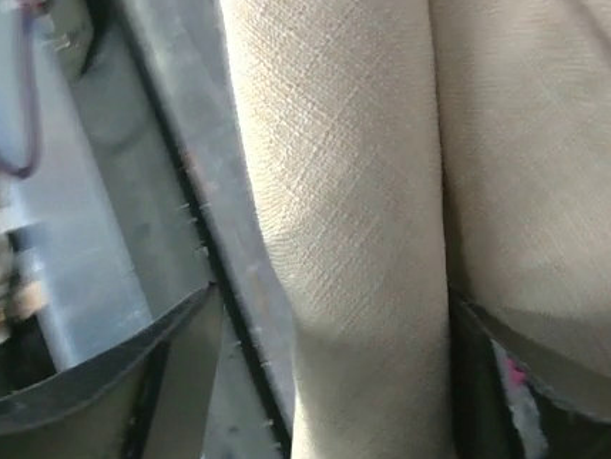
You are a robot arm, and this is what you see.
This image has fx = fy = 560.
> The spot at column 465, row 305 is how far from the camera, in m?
approx. 0.125m
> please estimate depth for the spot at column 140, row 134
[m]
approx. 0.308m
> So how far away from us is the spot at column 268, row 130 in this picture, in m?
approx. 0.119m
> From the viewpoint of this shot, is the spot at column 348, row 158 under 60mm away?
nope
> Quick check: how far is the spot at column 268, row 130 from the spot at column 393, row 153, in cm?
approx. 2.7cm
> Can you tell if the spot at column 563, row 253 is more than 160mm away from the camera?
nope
